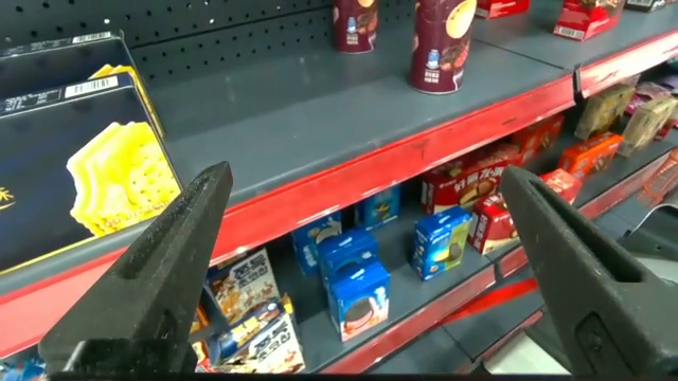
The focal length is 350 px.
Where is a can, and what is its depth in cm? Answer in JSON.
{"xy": [431, 69], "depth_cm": 39.9}
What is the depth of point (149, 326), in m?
0.07
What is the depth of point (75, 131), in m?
0.22
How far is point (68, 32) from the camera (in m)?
0.40
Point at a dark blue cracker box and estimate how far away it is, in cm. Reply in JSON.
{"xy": [71, 184], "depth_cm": 23.5}
